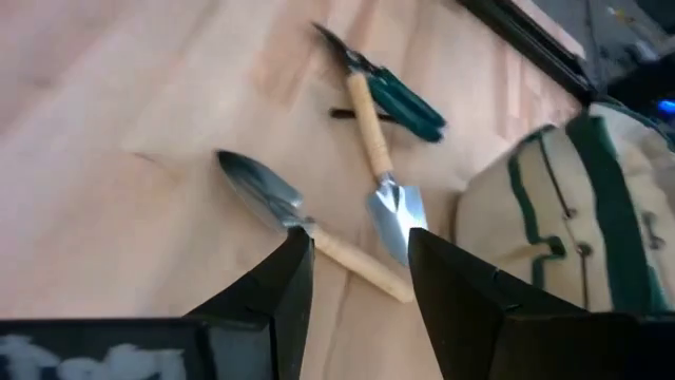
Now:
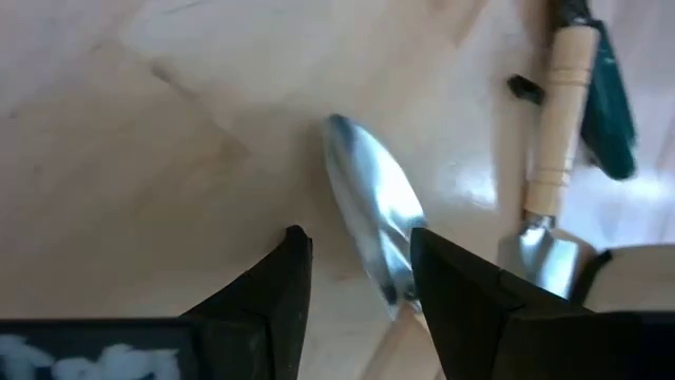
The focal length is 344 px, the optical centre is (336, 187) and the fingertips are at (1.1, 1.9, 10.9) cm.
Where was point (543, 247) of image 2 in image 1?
[394, 193]
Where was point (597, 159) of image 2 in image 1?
[418, 136]
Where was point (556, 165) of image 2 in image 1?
[375, 144]
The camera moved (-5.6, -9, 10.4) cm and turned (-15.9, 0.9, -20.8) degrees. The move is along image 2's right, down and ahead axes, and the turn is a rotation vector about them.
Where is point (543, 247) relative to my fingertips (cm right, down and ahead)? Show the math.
In image 1: (394, 193)
Lens distortion: small
Corrected for the turn = (394, 193) rotated by (15.9, -0.9, 20.8) degrees = (401, 118)
Shift in x = 401 − 543 = -142 px
Pixels from centre = 401 − 336 = 65 px
Depth = (focal length × move right − pixels from centre × move ahead) ÷ shift = (344 × (-5.6) − 65 × 10.4) ÷ (-142) = (-1926.4 − 676) ÷ (-142) = -2602.4 ÷ (-142) = 18.3 cm
Right of the camera = (x − centre x) × depth ÷ focal length = (543 − 336) × 18.3 ÷ 344 = 11.0 cm
Down from the camera = (y − centre y) × depth ÷ focal length = (247 − 187) × 18.3 ÷ 344 = 3.2 cm
From the fingertips = (right, down, depth) − fingertips = (11.0, 3.2, 18.3) − (1.1, 1.9, 10.9) = (9.9, 1.3, 7.4) cm
Would the fingertips close on that exact spot? no
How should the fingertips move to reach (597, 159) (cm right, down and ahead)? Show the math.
In image 1: (418, 136)
Lens distortion: small
Corrected for the turn = (418, 136) rotated by (15.9, -0.9, 20.8) degrees = (449, 69)
Shift in x = 449 − 597 = -148 px
Pixels from centre = 449 − 336 = 113 px
Depth = (focal length × move right − pixels from centre × move ahead) ÷ shift = (344 × (-5.6) − 113 × 10.4) ÷ (-148) = (-1926.4 − 1175.2) ÷ (-148) = -3101.6 ÷ (-148) = 21.0 cm
Right of the camera ≈ 16.2 cm
Down from the camera ≈ -1.7 cm
From the fingertips = (right, down, depth) − fingertips = (16.2, -1.7, 21.0) − (1.1, 1.9, 10.9) = (15.1, -3.6, 10.1) cm
Would the fingertips close on that exact spot? no
